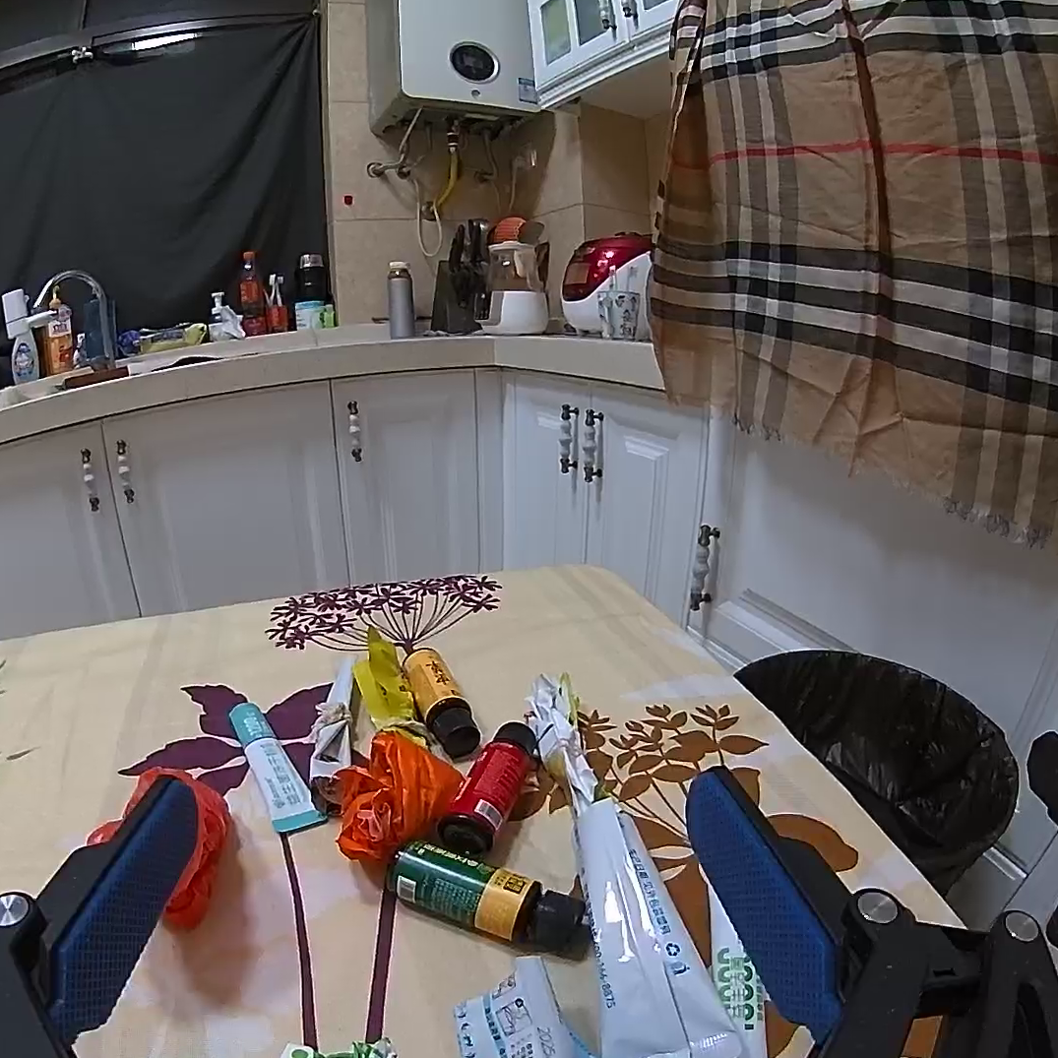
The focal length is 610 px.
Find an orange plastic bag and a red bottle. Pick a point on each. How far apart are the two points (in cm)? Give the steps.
Orange plastic bag: pixel (401, 788), depth ≈ 22.6 cm
Red bottle: pixel (493, 784), depth ≈ 24.2 cm
Difference across the image ≈ 3.7 cm
Depth difference = 24.2 - 22.6 = 1.6 cm
Total distance = √(difference across the image² + depth difference²) = √(3.7² + 1.6²) = 4.0 cm
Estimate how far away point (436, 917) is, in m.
0.21
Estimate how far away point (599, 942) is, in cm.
17.0
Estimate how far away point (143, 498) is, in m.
1.03
